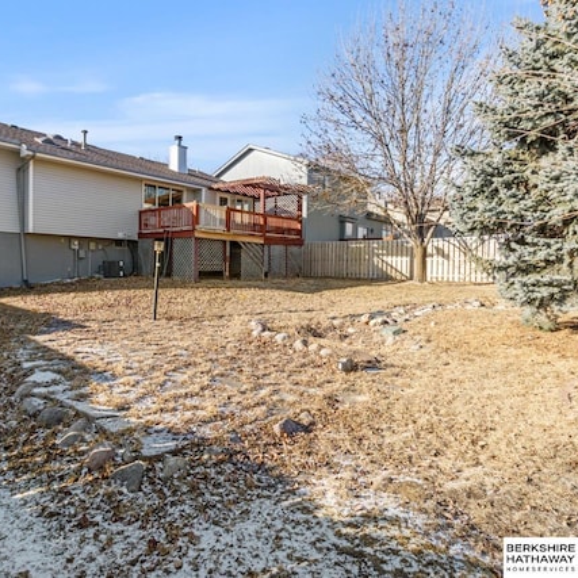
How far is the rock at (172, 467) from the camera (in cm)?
312.9
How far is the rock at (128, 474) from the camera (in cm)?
302.7
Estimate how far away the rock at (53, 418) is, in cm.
399.0
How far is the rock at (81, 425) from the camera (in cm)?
376.3
